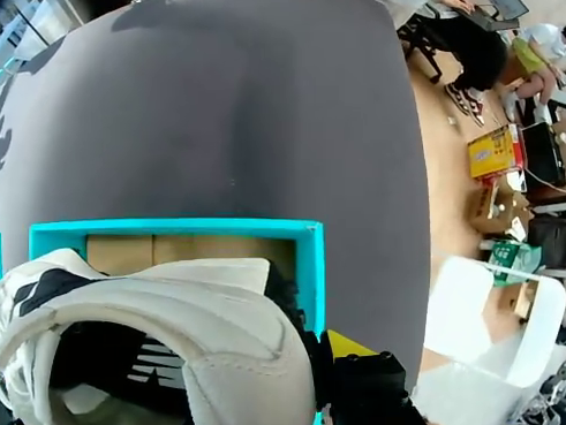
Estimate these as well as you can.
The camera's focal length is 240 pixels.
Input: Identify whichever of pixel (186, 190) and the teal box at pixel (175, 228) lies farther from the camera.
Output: Pixel (186, 190)
